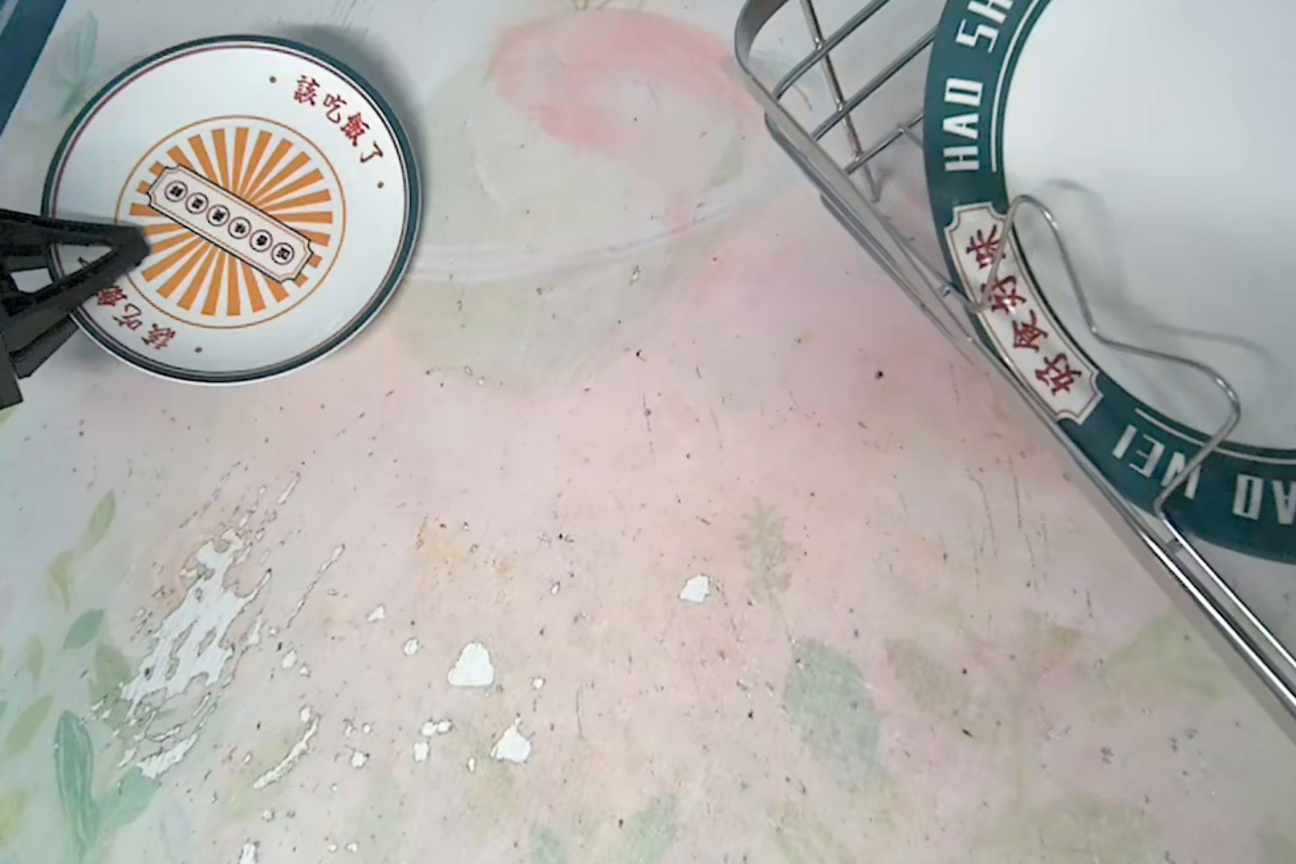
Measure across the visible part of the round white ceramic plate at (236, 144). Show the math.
Actual size: about 18.6 cm
Edges: (186, 46), (284, 371)
Apparent size = sqrt((284 - 186)^2 + (371 - 46)^2) = 339 px
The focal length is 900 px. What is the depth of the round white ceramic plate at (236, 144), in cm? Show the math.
Distance = focal length * actual size / apparent size = 900 * 18.6 / 339 = 49.4 cm
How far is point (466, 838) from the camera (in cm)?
35.7
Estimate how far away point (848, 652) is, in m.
0.33
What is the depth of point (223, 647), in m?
0.43
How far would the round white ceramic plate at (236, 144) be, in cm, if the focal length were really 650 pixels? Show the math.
Distance = focal length * actual size / apparent size = 650 * 18.6 / 339 = 35.7 cm
